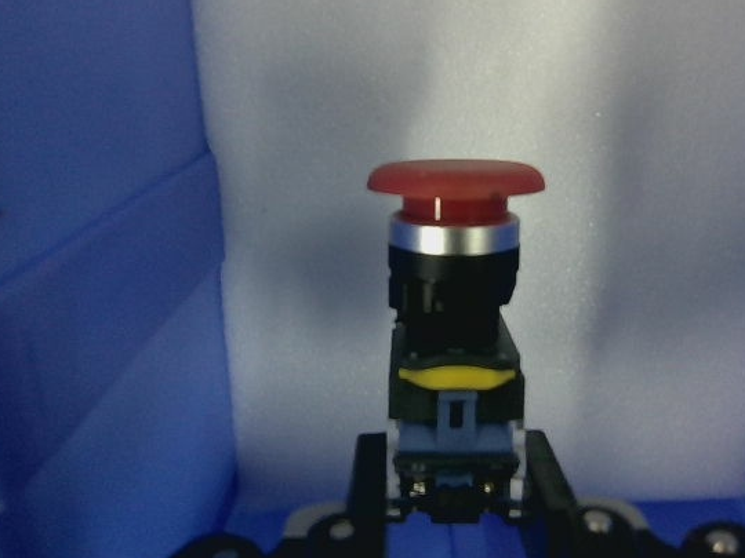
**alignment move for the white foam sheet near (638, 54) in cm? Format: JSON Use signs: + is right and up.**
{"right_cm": 5.2, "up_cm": 10.6}

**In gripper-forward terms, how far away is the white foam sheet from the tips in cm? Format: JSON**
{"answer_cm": 2.6}

